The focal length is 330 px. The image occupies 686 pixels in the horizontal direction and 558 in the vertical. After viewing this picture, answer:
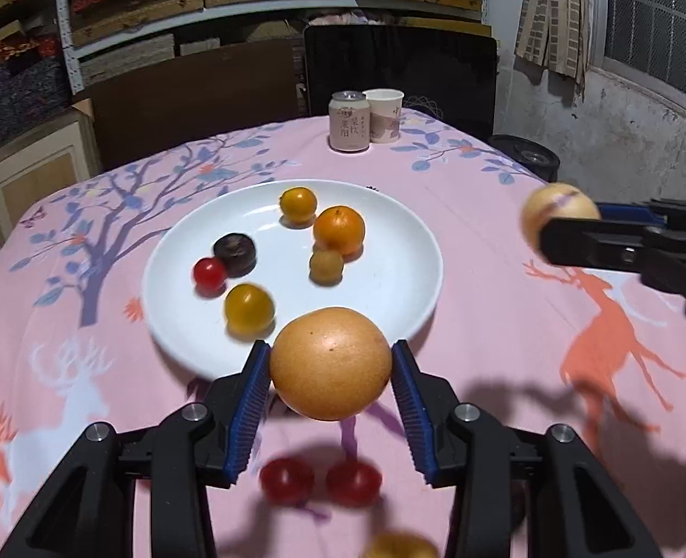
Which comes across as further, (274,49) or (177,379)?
(274,49)

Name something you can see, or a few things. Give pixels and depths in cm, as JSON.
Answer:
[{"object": "white plate", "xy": [405, 284], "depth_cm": 28.0}, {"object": "red tomato", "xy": [208, 272], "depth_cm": 26.2}, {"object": "large orange-yellow fruit", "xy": [330, 363], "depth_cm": 10.5}, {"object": "can", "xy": [349, 120], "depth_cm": 46.7}]

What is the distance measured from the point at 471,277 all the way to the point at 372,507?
0.718 ft

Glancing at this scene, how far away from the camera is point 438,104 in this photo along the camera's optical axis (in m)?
1.35

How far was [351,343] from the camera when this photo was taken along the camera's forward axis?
10.8 centimetres

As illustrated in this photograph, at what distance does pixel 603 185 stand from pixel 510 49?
817 mm

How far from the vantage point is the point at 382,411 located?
211 mm

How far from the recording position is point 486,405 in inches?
8.22

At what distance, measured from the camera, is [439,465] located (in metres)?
0.07

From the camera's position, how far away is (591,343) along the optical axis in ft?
0.77

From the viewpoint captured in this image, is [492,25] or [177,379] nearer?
[177,379]

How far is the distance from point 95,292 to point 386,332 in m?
0.30

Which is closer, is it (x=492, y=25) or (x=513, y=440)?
(x=513, y=440)

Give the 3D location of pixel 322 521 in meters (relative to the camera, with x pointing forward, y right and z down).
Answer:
(0.157, -0.011, 0.143)

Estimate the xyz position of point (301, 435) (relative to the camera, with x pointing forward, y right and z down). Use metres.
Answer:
(0.198, -0.026, 0.101)

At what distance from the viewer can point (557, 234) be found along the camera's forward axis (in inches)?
4.29

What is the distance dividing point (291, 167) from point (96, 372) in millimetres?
372

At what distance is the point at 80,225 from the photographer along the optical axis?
36.9cm
